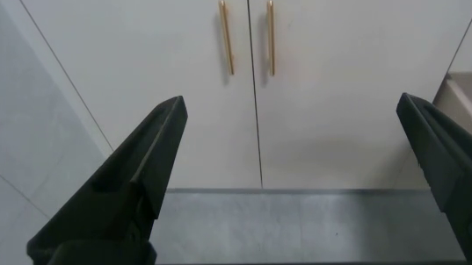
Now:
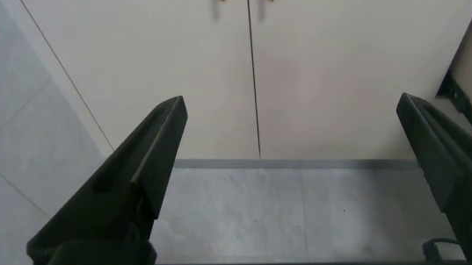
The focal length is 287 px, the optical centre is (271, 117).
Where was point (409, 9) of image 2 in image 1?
[389, 77]
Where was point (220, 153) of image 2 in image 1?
[226, 184]
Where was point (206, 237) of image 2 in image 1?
[215, 259]
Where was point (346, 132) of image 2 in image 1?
[339, 167]
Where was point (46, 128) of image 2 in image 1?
[77, 169]
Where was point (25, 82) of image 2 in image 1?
[62, 132]
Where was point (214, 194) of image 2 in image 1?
[221, 218]
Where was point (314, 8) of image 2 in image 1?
[309, 76]
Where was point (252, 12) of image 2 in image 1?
[256, 79]
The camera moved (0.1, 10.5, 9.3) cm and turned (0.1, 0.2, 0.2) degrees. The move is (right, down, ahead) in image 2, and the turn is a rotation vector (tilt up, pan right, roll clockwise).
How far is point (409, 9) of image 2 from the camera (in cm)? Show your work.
Match in image 1: (389, 77)
Lens distortion: small
Corrected for the turn = (389, 77) rotated by (-0.1, -0.2, -0.2) degrees = (388, 77)
Parallax in y = 77 − 9 = 68 px
Pixels from centre = 77 − 117 = -40 px
Depth = (focal length × move down − pixels from centre × move ahead) ÷ parallax = (287 × 10.5 − (-40) × 9.3) ÷ 68 = (3013.5 − (-372)) ÷ 68 = 3385.5 ÷ 68 = 49.8 cm
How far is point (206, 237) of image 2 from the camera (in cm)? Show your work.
Match in image 1: (215, 259)
Lens distortion: small
Corrected for the turn = (215, 259) rotated by (-0.1, -0.2, -0.2) degrees = (214, 260)
Parallax in y = 260 − 237 = 23 px
Pixels from centre = 260 − 117 = 143 px
Depth = (focal length × move down − pixels from centre × move ahead) ÷ parallax = (287 × 10.5 − 143 × 9.3) ÷ 23 = (3013.5 − 1329.9) ÷ 23 = 1683.6 ÷ 23 = 73.2 cm
